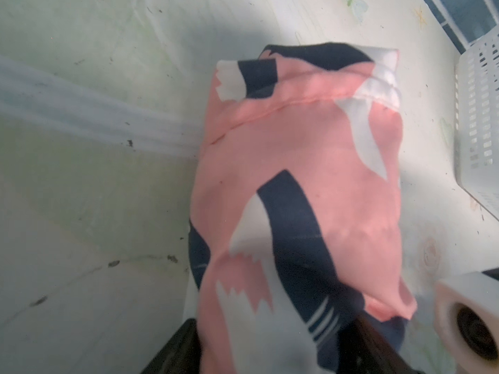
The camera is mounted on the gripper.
what's the in-plane offset to the fabric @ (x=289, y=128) from the tool tip's line Approximately 0.3 centimeters right and 6.9 centimeters up.
Determine the axial distance between the fingertips and the fabric. It's 1.0 centimeters.
